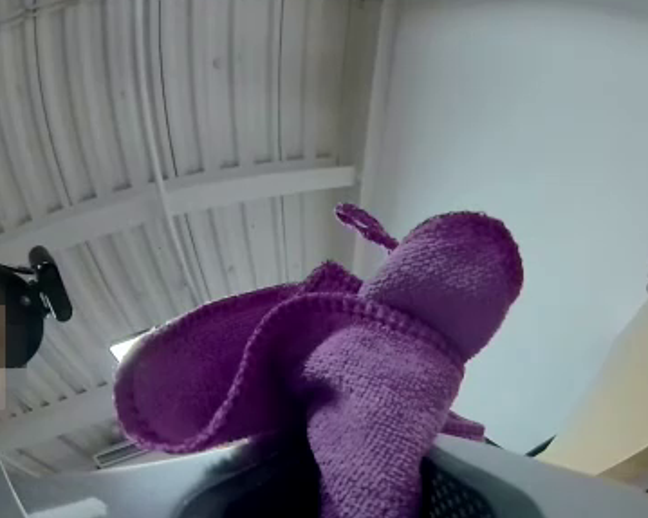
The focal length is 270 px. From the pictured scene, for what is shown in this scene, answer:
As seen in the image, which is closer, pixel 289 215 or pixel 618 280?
pixel 618 280

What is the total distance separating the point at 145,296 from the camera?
6.658 ft

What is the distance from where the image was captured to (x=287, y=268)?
253.5cm

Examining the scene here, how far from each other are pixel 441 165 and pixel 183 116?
5.112 ft

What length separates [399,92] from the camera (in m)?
1.555

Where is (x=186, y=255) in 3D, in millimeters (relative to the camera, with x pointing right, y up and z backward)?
(-1044, 44, -2037)

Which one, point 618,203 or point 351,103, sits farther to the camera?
point 351,103

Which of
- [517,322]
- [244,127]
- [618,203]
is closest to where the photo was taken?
[618,203]

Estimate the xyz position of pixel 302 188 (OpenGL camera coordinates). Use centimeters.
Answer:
(-15.3, 48.3, -189.2)

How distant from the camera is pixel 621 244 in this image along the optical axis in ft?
2.181

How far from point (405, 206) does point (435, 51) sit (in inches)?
37.29

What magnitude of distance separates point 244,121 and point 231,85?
243 mm

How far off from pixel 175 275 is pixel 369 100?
6.120ft

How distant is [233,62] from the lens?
4.996 feet

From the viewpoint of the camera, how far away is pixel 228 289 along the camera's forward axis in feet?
7.733

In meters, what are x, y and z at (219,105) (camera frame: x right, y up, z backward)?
(-0.671, 0.966, -1.630)

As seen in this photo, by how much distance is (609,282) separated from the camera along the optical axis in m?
0.725

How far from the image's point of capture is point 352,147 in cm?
194.0

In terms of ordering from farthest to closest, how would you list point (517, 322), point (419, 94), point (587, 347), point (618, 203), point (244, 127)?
1. point (244, 127)
2. point (419, 94)
3. point (517, 322)
4. point (587, 347)
5. point (618, 203)

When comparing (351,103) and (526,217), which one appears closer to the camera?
(526,217)

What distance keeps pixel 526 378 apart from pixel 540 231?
812 mm

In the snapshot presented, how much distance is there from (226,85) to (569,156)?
185.4cm

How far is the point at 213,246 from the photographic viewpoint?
2107mm
